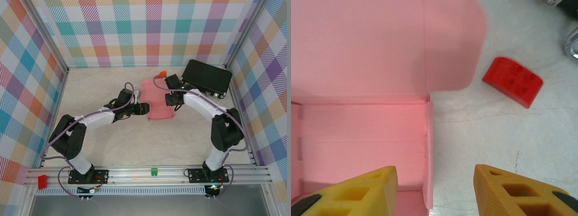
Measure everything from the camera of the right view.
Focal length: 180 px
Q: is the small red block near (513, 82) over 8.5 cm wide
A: Nope
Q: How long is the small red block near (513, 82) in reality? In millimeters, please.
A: Maybe 60 mm.
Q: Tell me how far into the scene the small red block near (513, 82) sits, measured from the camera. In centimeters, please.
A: Maybe 18.8 cm.
